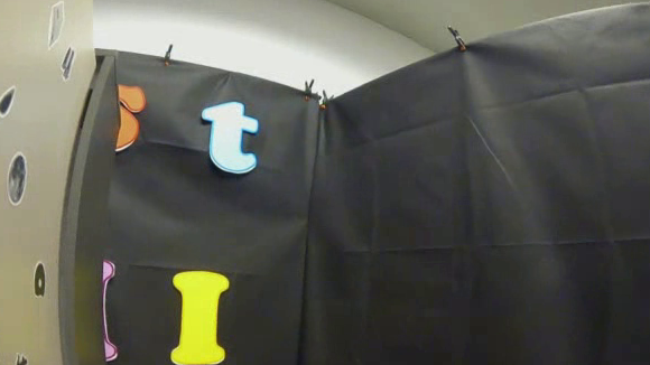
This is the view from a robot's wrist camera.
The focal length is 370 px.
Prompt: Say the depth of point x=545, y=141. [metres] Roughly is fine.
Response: 0.67 metres

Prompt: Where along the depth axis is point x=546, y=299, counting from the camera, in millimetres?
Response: 577 millimetres

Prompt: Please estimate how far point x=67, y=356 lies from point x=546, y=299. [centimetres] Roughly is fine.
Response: 81 centimetres

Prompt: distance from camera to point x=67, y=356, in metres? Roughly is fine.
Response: 0.30 metres

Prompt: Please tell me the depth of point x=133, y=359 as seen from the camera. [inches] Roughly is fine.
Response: 30 inches

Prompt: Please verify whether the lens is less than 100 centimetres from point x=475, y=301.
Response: yes

